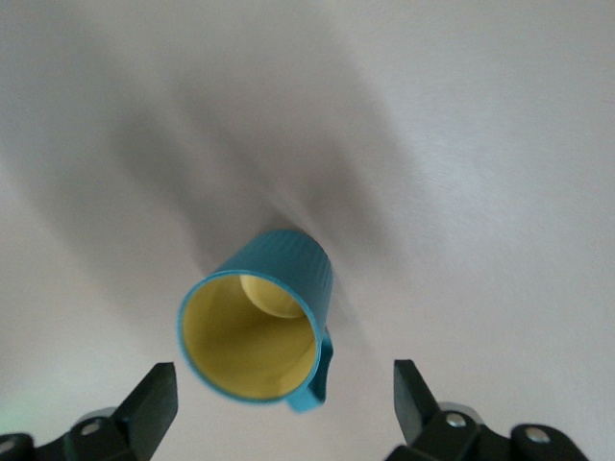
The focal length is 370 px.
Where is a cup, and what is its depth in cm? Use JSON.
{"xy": [253, 333], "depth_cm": 25.4}
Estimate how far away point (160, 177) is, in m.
0.274
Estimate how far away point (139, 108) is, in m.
0.263
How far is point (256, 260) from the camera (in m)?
0.204
